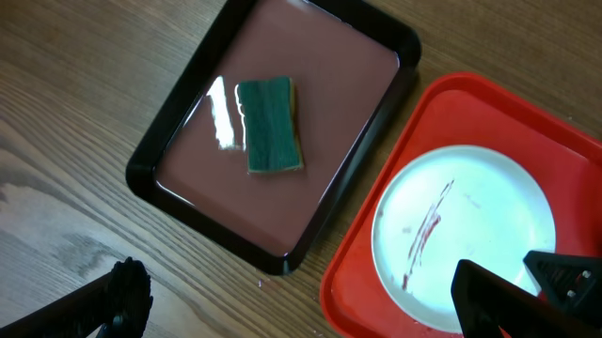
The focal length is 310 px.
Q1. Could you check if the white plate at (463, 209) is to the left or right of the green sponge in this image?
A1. Right

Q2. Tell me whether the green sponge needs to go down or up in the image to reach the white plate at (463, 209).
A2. Down

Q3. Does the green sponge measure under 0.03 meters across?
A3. No

